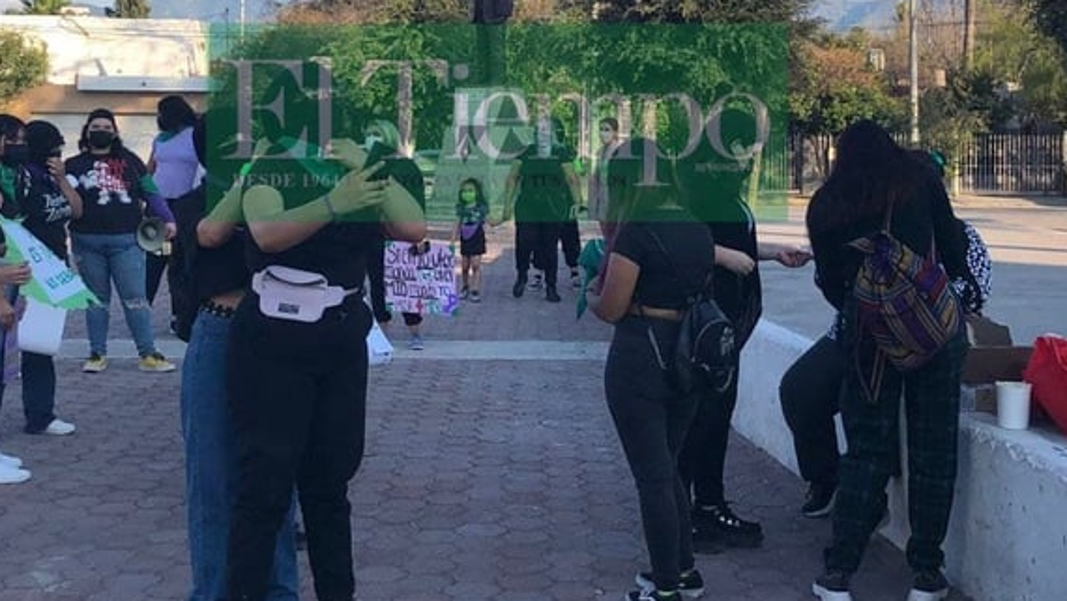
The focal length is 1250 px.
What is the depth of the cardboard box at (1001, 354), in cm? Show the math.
Endpoints: (985, 315), (985, 385)
True span ≈ 25.9 cm
Span in pixels = 385 - 315 = 70 px
Depth = focal length · true span / span in pixels = 1250 · 25.9 / 70 = 462.5 cm
